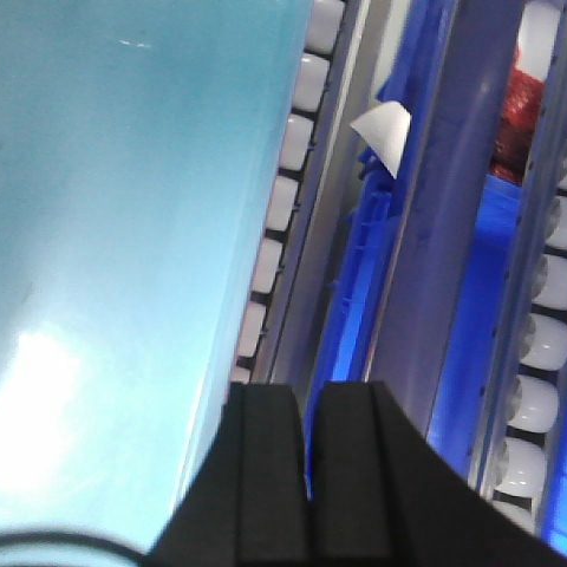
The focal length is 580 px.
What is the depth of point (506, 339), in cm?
34.0
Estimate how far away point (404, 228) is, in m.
0.29
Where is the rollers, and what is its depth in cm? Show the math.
Location: (551, 295)
Edge pixels: (554, 308), (566, 259)
Apparent size = sqrt((566 - 554)**2 + (308 - 259)**2) = 50 px
True size ~ 2.9 cm
Distance from the camera = focal length * true size / apparent size = 580 * 2.9 / 50 = 33.6 cm
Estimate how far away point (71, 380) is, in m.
0.25
